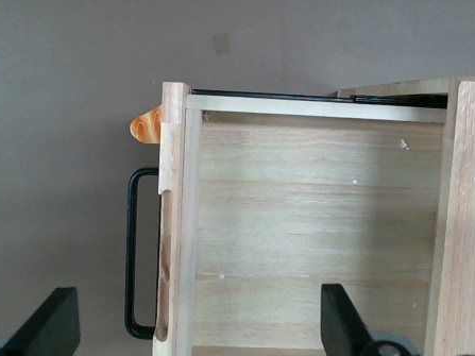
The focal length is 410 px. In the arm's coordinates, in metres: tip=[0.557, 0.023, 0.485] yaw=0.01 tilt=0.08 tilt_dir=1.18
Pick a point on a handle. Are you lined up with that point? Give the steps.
Handle: pixel (137, 331)
Spot straight below the gripper: (206, 167)
Offset right in the picture ≈ -0.071 m
Offset up in the picture ≈ -0.155 m
Picture right, in the arm's axes = (cos(yaw), sin(yaw)) = (cos(0.01), sin(0.01)) = (1.000, 0.010)
Picture up, in the arm's axes = (-sin(yaw), cos(yaw)) = (-0.010, 1.000)
Move = offset right × picture right + offset up × picture up = -0.071 × (1.000, 0.010) + (-0.155) × (-0.010, 1.000) = (-0.069, -0.156) m
Goal = tip + move = (0.557, 0.023) + (-0.069, -0.156) = (0.488, -0.133) m
Length of the move = √((-0.069)² + (-0.156)²) = 0.171 m
Lined up (within 0.02 m)? 0.171 ≥ 0.02, so no
